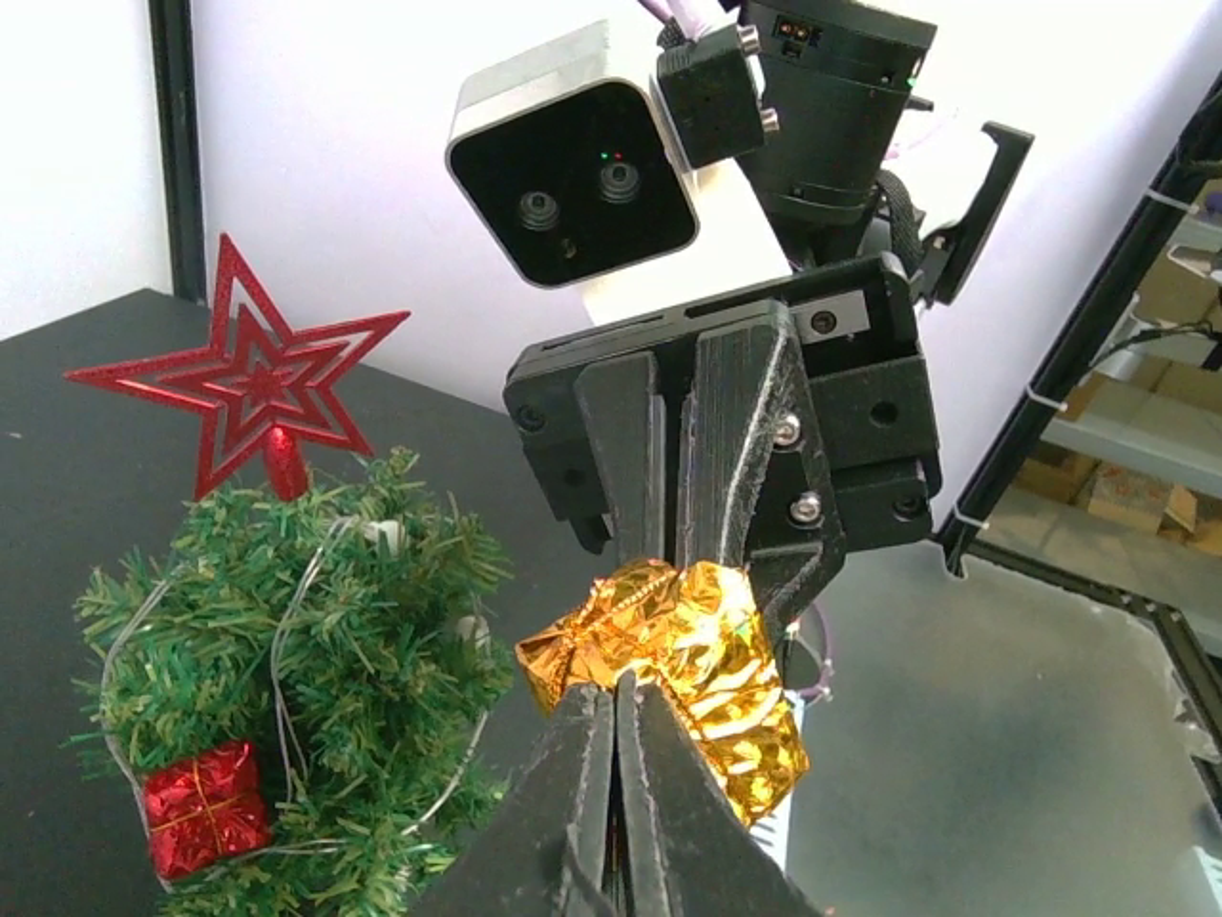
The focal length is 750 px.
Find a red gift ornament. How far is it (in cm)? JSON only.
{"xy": [201, 807], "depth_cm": 24.4}
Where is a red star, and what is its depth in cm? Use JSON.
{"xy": [249, 375], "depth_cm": 22.5}
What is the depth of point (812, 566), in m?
0.165
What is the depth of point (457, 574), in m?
0.307
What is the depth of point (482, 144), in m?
0.140
